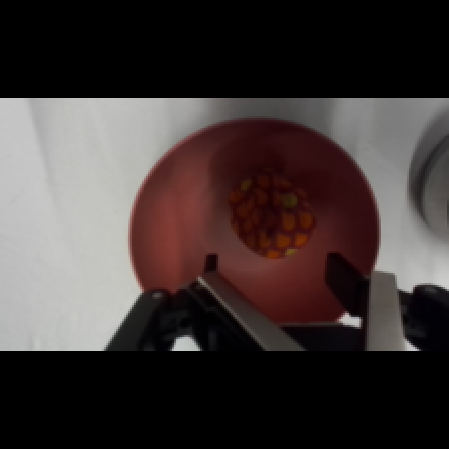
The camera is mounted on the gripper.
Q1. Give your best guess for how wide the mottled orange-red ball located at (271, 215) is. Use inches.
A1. 2.9 in

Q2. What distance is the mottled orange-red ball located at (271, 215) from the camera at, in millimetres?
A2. 205 mm

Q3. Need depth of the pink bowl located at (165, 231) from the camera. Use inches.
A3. 8.0 in

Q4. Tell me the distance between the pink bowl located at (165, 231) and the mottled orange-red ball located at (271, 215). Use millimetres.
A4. 90 mm

